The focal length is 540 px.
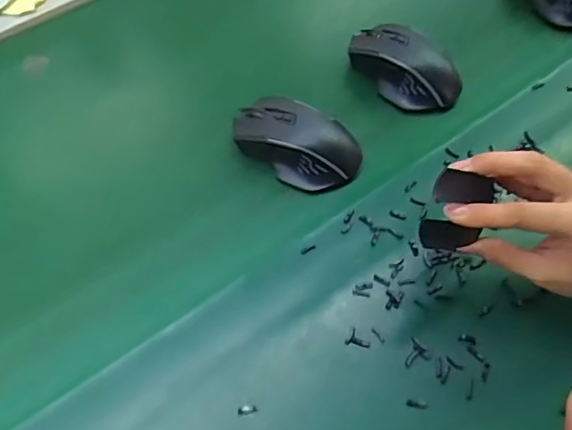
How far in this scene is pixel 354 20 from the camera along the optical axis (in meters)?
0.779

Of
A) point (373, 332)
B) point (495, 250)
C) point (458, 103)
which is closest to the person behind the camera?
point (495, 250)

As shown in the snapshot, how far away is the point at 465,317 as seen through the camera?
15.92 inches

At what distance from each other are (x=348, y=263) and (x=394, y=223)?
0.183 feet

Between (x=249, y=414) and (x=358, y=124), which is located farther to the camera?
(x=358, y=124)

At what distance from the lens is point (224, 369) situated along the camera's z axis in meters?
0.388

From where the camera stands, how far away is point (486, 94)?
52.3cm

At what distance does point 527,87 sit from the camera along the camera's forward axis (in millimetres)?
523

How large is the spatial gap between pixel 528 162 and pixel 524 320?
13.4cm

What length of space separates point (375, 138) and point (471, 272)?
0.156m

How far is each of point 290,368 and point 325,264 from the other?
0.285 ft

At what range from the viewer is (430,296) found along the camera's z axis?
412 millimetres

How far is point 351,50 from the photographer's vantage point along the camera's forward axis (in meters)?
0.534

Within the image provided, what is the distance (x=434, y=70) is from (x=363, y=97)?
0.071 m

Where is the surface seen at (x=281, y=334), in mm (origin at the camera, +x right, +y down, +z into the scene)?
(-4, 89, 402)

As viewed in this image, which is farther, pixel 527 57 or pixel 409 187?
pixel 527 57

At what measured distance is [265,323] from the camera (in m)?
0.407

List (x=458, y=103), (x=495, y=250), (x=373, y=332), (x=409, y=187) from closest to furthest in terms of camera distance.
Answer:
(x=495, y=250) → (x=373, y=332) → (x=409, y=187) → (x=458, y=103)

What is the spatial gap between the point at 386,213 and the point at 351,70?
0.163 metres

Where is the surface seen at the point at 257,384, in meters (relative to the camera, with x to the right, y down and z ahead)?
(-0.020, 0.120, 0.384)

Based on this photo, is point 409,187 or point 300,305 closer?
point 300,305

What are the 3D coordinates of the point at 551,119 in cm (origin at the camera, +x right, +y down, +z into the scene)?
(24.5, -8.8, 50.0)

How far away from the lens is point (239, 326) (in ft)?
1.334
